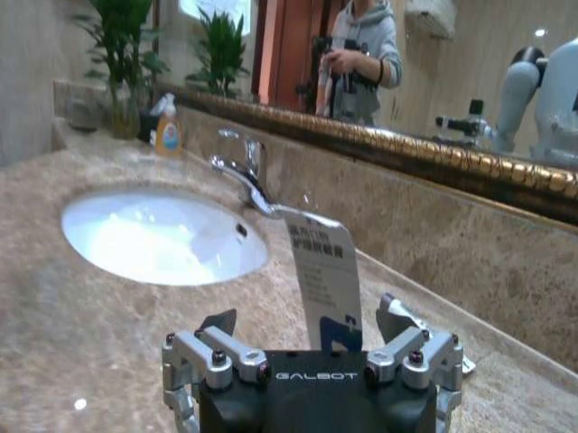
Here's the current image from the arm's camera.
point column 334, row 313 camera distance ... 213 millimeters.
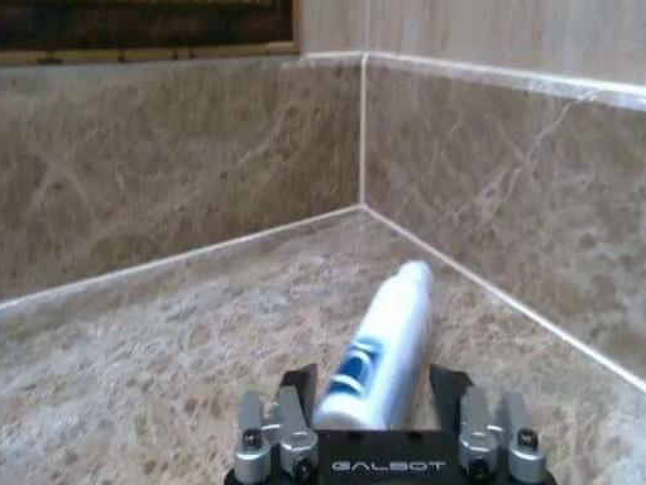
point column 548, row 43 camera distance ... 263 millimeters.
